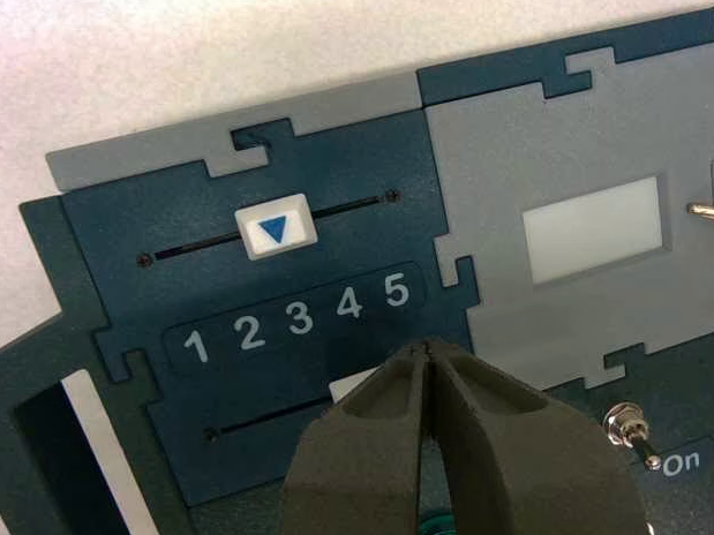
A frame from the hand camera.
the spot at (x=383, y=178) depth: 143mm
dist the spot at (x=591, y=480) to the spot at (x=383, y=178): 97mm
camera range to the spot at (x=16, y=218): 141mm
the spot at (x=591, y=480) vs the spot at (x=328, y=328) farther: the spot at (x=328, y=328)
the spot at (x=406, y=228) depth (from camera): 147mm
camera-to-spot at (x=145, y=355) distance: 144mm
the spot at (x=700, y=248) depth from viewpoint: 163mm
